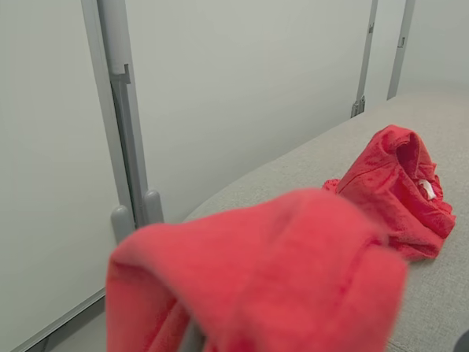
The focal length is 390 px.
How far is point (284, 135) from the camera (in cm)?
118.9
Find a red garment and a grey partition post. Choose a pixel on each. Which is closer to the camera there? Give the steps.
Red garment: at (380, 186), depth ≈ 42.6 cm
Grey partition post: at (400, 46), depth ≈ 137.5 cm
Depths: 42.6 < 137.5
Closer: red garment
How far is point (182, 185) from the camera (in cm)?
88.5
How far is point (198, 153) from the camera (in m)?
0.895
